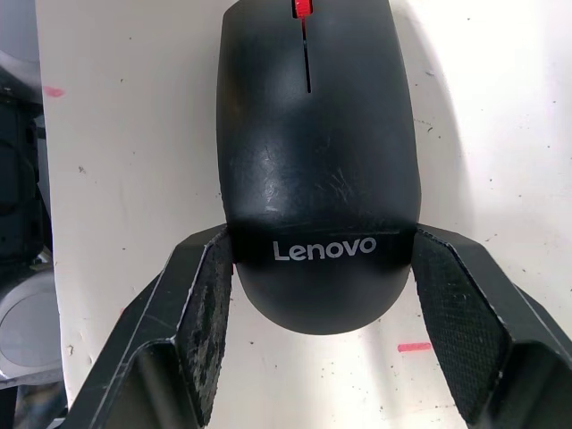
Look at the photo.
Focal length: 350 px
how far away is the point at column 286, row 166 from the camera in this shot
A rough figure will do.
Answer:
In this image, the depth of the point at column 286, row 166 is roughly 9 centimeters.
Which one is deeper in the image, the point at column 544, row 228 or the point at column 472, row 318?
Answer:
When the point at column 472, row 318 and the point at column 544, row 228 are compared by camera distance, the farther is the point at column 544, row 228.
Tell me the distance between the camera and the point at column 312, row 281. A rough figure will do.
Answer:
From the viewpoint of this photo, the point at column 312, row 281 is 9 centimeters away.
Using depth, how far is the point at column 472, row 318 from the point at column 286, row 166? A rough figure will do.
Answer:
Going straight from the point at column 472, row 318 to the point at column 286, row 166 covers 5 centimeters.
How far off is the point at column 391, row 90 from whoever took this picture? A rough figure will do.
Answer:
The camera depth at the point at column 391, row 90 is 9 centimeters.
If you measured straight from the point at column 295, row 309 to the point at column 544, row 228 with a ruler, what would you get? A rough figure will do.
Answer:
The distance of the point at column 295, row 309 from the point at column 544, row 228 is about 9 centimeters.
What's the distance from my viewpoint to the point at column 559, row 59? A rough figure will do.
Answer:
The point at column 559, row 59 lies at roughly 11 centimeters from the camera.
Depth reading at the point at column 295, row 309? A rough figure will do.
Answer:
Along the camera's viewing axis, the point at column 295, row 309 is 9 centimeters out.
